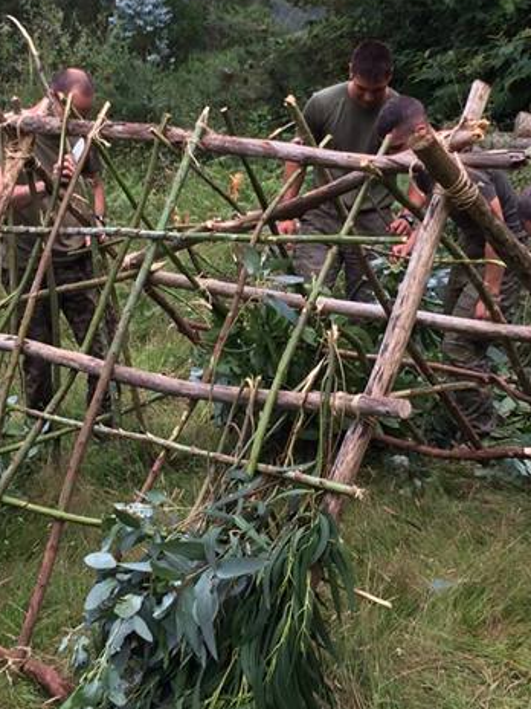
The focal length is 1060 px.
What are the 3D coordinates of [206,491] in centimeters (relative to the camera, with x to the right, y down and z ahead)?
(-16, 37, 293)

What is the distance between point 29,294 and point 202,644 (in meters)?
1.62

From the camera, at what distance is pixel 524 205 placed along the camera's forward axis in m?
3.47

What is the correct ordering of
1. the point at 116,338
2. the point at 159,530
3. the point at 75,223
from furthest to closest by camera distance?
the point at 75,223 > the point at 116,338 > the point at 159,530

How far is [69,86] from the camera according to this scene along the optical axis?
13.3 ft

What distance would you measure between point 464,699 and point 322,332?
117cm

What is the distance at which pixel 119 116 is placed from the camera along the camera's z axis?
10.9 metres

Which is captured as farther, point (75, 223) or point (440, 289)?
point (440, 289)

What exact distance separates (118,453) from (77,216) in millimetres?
1007

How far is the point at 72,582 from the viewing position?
3.57 metres

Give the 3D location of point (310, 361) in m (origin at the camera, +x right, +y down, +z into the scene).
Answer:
(0.15, 0.02, 3.49)

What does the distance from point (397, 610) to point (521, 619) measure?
0.39 metres

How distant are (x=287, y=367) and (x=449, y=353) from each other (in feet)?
5.38

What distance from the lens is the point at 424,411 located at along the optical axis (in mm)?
4292

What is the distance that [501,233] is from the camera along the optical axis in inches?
113

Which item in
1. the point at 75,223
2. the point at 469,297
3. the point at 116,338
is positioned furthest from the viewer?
the point at 469,297

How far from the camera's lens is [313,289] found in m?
3.14

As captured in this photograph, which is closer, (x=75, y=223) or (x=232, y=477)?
(x=232, y=477)

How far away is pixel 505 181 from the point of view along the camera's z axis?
4.56m

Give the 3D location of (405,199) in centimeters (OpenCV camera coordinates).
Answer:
(44, -49, 335)

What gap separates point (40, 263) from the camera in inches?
147

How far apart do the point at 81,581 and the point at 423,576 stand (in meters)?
1.12

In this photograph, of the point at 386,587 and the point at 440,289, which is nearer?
the point at 386,587
